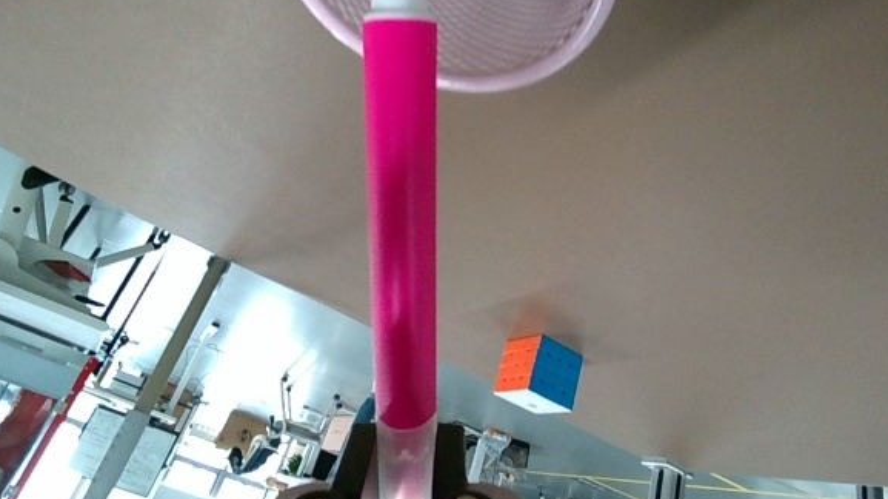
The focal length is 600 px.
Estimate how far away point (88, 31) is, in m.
0.373
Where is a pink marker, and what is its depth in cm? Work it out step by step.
Position in the image: (403, 211)
Edges: (371, 273), (436, 273)
Span in pixels = 436 − 371 = 65 px
Actual span ≈ 1.3 cm
Depth = focal length × actual span ÷ span in pixels = 600 × 1.3 ÷ 65 = 12.0 cm
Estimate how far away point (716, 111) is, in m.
0.283
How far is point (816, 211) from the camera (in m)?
0.322
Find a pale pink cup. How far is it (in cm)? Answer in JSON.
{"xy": [539, 3], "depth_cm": 17.4}
